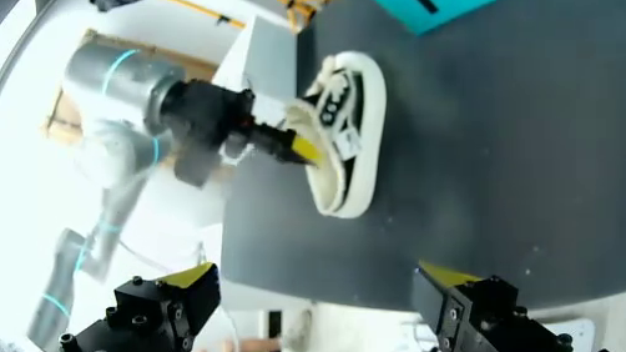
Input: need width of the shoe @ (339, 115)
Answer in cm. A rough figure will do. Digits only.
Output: 13
